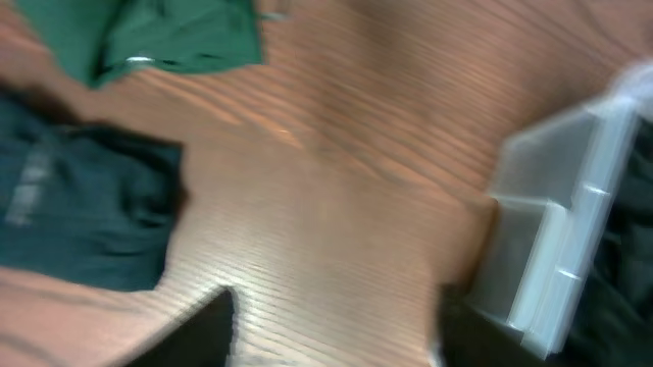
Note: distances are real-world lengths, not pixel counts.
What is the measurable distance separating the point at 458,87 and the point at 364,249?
0.180 metres

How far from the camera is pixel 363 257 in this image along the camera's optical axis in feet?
0.995

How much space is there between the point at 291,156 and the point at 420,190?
0.408 ft

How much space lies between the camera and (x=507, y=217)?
0.985ft

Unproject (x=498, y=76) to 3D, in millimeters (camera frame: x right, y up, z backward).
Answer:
(167, 106, -324)

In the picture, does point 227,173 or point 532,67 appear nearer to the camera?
point 227,173

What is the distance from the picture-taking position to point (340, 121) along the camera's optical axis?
305 mm

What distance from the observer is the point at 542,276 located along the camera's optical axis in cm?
19.6

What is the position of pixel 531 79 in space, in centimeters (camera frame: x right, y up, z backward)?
(20.1, 10.5, -32.7)

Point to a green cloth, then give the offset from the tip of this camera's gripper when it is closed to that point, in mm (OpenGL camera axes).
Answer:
(153, 37), offset (-132, 145, -153)

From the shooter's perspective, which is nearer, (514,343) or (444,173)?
(514,343)

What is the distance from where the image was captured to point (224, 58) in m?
0.288

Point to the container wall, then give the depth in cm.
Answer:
(571, 204), 19.2 cm

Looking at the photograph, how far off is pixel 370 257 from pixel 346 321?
6.2 cm

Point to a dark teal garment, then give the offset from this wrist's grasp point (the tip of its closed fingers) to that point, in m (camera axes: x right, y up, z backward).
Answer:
(83, 204), offset (-0.181, 0.019, -0.147)

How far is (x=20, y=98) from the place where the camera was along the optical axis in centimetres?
27.6

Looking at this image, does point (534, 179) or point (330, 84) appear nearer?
point (534, 179)

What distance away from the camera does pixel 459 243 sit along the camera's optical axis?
1.030ft

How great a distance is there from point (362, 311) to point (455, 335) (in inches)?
9.25

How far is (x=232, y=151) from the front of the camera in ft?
0.963
